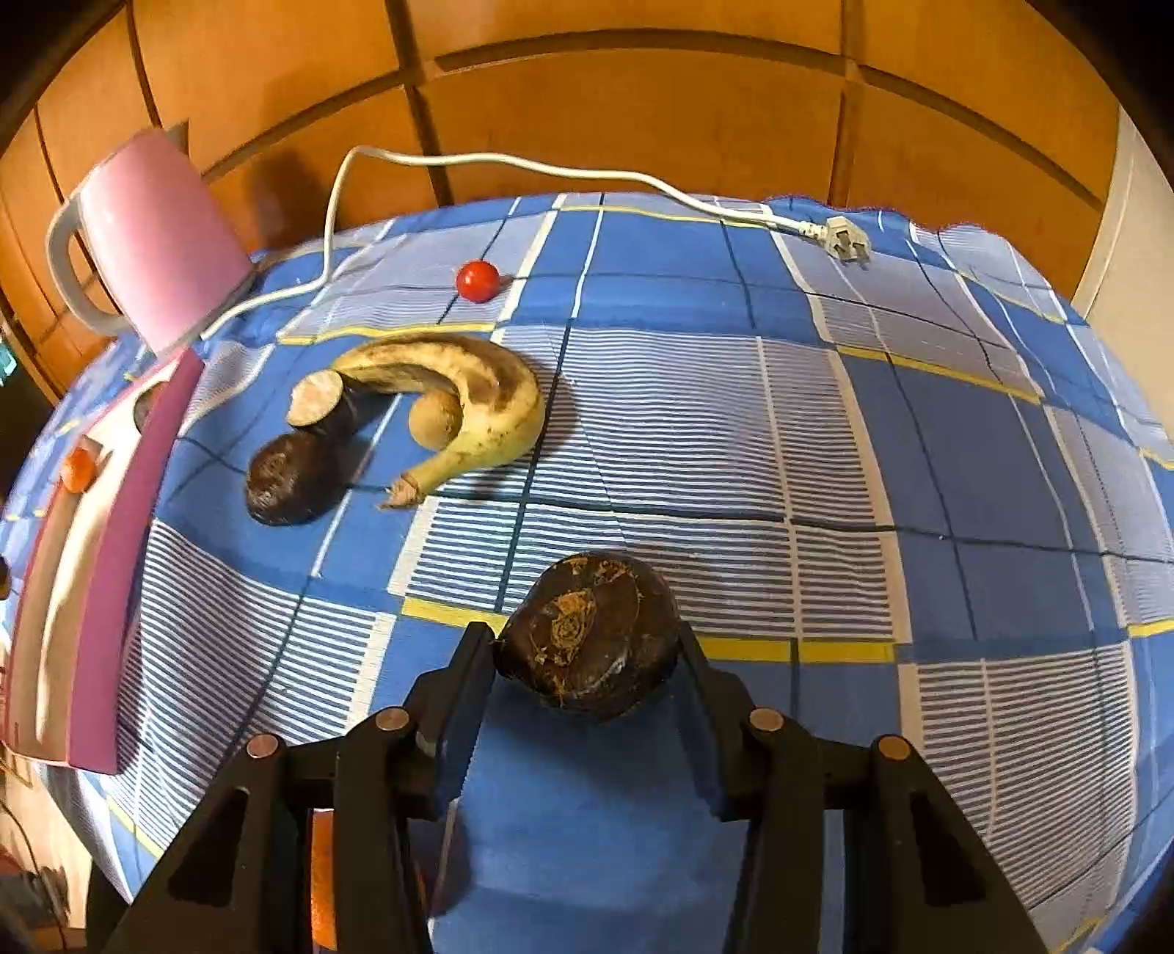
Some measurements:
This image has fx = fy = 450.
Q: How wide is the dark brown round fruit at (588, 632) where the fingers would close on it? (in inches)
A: A grasp on the dark brown round fruit at (588, 632) requires a jaw opening of about 1.6 in.
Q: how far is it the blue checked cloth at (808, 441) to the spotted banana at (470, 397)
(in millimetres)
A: Between the blue checked cloth at (808, 441) and the spotted banana at (470, 397), the distance is 134 mm.
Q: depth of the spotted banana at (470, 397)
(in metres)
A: Along the camera's viewing axis, the spotted banana at (470, 397) is 0.162 m out.
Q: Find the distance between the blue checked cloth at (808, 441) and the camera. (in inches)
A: Seen from the camera, the blue checked cloth at (808, 441) lies at a depth of 6.5 in.
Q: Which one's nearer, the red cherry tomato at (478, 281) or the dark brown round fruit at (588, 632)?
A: Of the red cherry tomato at (478, 281) and the dark brown round fruit at (588, 632), the lower depth value goes to the dark brown round fruit.
